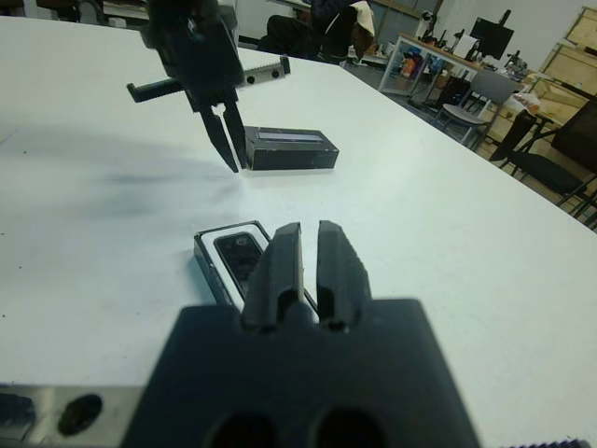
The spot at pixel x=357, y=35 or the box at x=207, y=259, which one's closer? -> the box at x=207, y=259
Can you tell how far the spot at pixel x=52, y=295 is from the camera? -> about 0.156 m
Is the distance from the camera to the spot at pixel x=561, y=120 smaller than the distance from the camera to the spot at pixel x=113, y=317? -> no
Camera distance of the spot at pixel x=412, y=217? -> about 0.330 m
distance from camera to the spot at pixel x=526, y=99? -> about 2.707 m
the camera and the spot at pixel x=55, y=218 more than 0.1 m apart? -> yes
